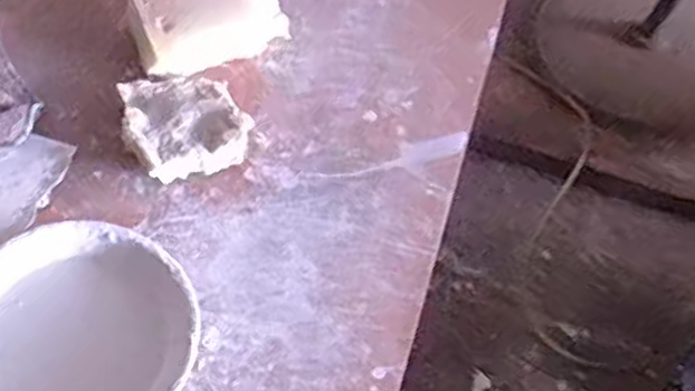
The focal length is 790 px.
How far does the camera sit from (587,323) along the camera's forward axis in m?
1.463

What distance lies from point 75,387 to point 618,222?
3.982 feet

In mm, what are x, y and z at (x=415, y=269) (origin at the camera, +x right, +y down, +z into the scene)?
(50, 60, 655)

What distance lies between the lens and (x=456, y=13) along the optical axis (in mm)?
845

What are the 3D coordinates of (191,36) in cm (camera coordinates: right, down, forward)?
(-14.3, -14.5, 72.5)

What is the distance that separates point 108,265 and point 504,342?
954mm

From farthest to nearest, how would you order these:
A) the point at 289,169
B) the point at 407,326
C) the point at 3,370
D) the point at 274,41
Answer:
the point at 274,41, the point at 289,169, the point at 407,326, the point at 3,370

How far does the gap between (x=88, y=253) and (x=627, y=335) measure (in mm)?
1114

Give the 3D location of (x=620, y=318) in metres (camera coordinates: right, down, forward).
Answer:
(0.447, 0.215, 1.484)

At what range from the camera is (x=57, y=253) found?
0.558m

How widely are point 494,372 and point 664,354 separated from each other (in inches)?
10.72

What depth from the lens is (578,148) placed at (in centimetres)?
165.7

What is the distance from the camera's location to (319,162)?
704 mm

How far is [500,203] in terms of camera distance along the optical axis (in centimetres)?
155.3

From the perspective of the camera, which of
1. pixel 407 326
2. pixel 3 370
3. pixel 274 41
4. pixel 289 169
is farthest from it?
pixel 274 41

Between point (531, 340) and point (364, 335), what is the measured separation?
853mm

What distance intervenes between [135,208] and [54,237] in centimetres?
10.2

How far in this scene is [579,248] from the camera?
153.7 centimetres

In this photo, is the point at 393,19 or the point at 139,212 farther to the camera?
the point at 393,19

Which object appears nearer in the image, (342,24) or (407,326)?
(407,326)

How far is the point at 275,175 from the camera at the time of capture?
2.263 ft

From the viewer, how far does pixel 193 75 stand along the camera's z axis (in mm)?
721
